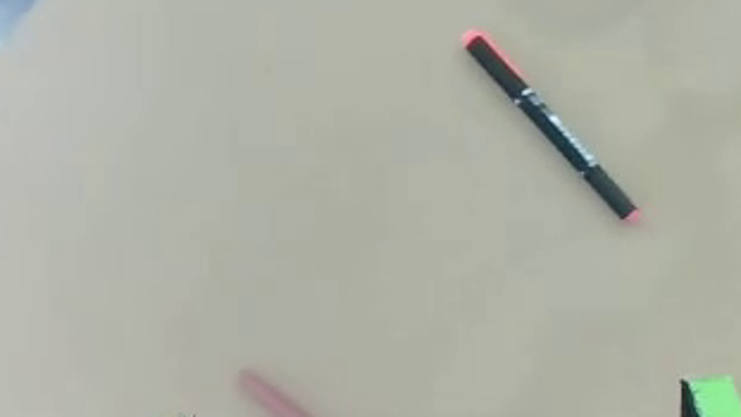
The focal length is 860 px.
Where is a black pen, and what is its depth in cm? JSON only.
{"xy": [472, 39], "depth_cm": 47.0}
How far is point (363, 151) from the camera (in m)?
0.462
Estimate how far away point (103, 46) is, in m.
0.493
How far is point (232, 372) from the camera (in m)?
0.430
